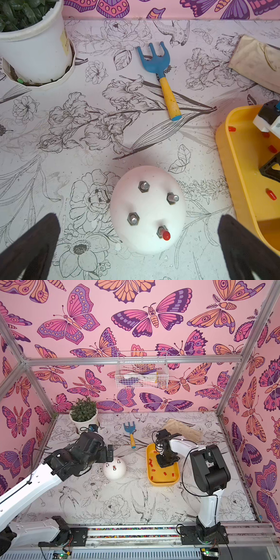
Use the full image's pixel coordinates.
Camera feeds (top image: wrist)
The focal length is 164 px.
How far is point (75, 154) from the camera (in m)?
0.339
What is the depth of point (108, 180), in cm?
32.8
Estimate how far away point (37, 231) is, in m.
0.077
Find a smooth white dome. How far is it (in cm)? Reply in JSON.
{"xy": [148, 243], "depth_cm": 20.8}
